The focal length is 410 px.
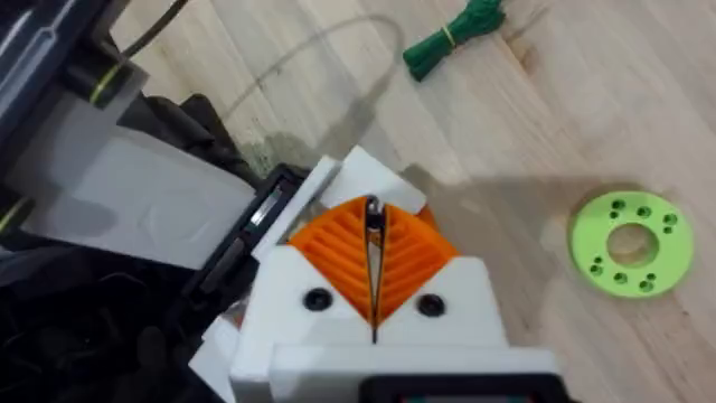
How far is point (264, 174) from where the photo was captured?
44.4cm

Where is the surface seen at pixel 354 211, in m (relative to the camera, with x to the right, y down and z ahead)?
(-0.004, 0.007, 0.183)

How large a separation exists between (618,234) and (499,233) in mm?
97

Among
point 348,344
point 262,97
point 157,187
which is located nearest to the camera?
point 348,344

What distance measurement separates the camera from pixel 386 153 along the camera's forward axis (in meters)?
0.408

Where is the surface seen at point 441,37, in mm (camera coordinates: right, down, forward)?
(71, -142, 368)

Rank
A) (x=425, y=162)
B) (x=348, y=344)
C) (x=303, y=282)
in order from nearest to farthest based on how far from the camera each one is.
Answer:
(x=348, y=344) → (x=303, y=282) → (x=425, y=162)

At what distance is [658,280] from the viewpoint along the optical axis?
32.9 cm

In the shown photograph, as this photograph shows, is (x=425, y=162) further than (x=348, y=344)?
Yes

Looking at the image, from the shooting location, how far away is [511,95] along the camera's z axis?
37.5 cm

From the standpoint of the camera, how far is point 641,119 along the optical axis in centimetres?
34.7

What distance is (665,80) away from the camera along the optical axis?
1.123 ft

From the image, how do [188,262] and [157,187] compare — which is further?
[188,262]

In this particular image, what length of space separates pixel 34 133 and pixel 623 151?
1.312 ft

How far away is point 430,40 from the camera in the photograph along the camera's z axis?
371mm

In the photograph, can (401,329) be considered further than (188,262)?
No

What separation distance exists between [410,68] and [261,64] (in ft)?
0.544

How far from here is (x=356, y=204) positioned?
0.185 metres

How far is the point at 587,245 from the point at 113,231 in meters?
0.342

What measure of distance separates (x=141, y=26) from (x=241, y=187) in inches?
14.65

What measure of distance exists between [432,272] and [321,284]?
1.74 inches

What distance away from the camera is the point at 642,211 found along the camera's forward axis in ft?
1.111

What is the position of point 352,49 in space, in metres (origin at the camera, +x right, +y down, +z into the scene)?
(-0.010, -0.147, 0.414)
